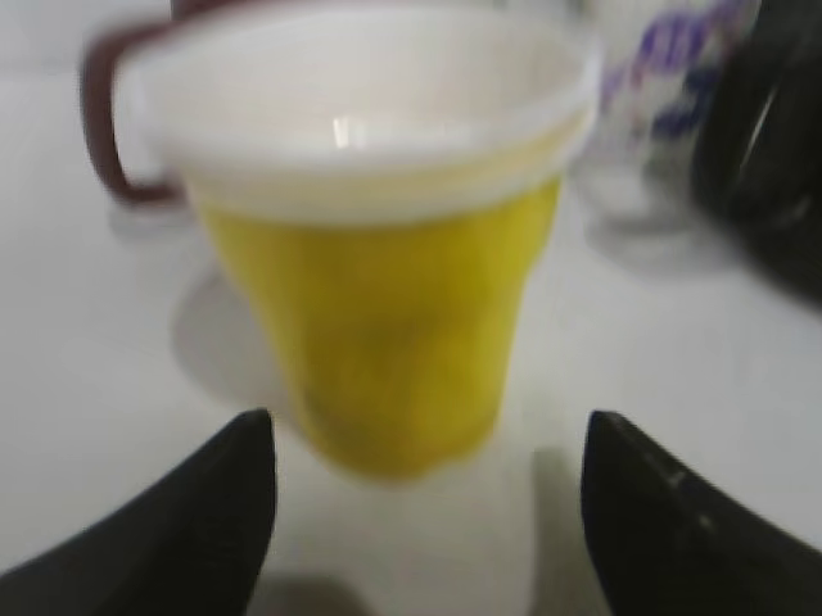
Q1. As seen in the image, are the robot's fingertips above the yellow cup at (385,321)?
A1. No.

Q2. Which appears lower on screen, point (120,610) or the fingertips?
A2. Point (120,610).

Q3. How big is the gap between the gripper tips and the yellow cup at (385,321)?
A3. 38 mm.

